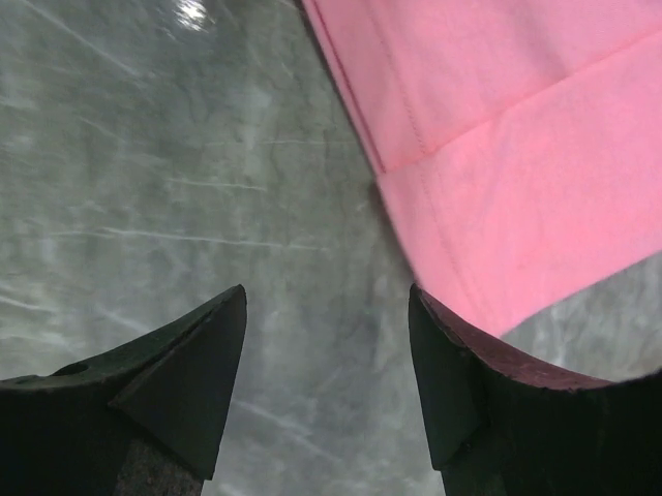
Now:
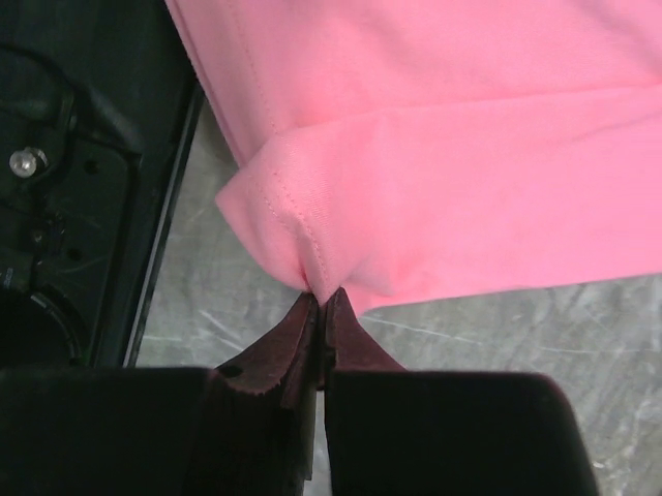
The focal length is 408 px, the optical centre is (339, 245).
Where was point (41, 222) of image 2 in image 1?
moved
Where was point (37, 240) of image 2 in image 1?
moved
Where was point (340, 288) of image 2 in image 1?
moved
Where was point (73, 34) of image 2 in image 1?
out of view
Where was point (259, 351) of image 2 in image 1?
on the gripper
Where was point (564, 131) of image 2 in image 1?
out of view
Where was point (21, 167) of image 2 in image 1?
moved
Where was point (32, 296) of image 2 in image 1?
moved
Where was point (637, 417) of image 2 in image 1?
[556, 318]
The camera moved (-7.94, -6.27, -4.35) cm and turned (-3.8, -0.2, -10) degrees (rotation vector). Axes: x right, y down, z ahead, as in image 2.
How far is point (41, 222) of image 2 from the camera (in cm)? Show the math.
Same point in image 1: it moved, so can't triangulate
Depth ≈ 17.1 cm
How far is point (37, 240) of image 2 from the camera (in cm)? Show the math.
Same point in image 1: it moved, so can't triangulate
Depth ≈ 17.4 cm
